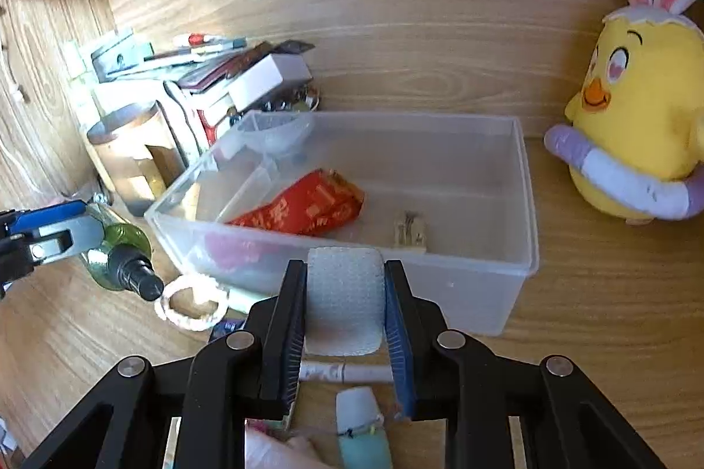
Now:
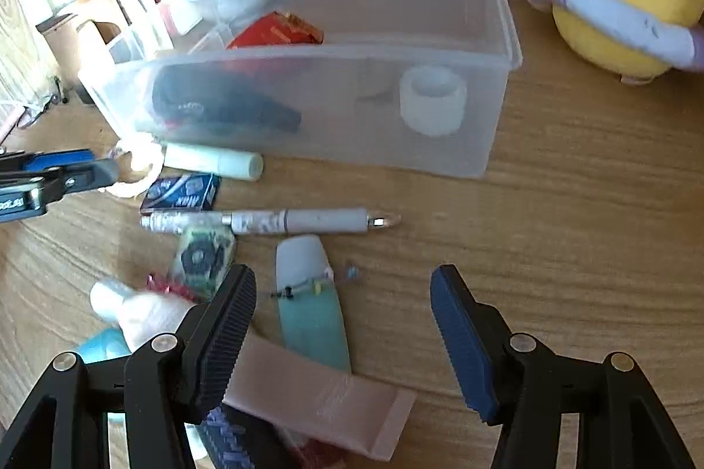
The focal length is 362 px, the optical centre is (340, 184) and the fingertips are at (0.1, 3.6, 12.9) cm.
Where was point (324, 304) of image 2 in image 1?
[376, 441]
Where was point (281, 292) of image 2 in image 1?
[344, 433]
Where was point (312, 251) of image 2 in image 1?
[366, 399]
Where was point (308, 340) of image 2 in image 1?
[363, 467]
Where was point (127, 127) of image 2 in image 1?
[188, 265]
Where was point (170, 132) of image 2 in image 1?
[231, 277]
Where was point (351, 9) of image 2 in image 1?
[388, 162]
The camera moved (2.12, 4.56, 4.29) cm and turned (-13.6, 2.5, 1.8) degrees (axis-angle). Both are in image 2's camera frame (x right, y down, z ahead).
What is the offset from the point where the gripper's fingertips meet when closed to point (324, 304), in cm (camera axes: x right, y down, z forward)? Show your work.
In image 1: (376, 441)
Lens distortion: too large to triangulate
Depth by eye: about 13.5 cm
Right of the camera = (x - centre x) * depth / focal length = (324 - 340) * 13.5 / 362 = -0.6 cm
Down from the camera = (y - centre y) * depth / focal length = (304 - 184) * 13.5 / 362 = 4.5 cm
Offset = (right, down, depth) - fingertips = (-0.6, 4.5, 13.5) - (0.1, 3.6, 12.9) = (-0.7, 0.9, 0.6) cm
Would the fingertips close on that exact spot? maybe
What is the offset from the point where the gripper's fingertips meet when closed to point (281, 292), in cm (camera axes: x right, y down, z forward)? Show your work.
In image 1: (344, 433)
Lens distortion: too large to triangulate
Depth by eye: about 13.8 cm
Right of the camera: about -2.3 cm
Down from the camera: about 4.3 cm
Offset = (right, down, depth) - fingertips = (-2.3, 4.3, 13.8) - (0.1, 3.6, 12.9) = (-2.4, 0.7, 0.9) cm
Would the fingertips close on that exact spot? maybe
